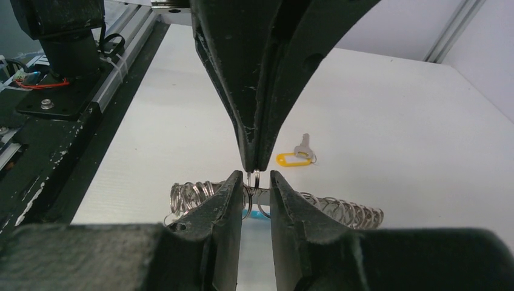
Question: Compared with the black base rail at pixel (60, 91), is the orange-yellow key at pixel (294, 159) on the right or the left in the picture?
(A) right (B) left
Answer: A

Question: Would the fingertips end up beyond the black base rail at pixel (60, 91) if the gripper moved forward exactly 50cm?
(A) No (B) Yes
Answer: B

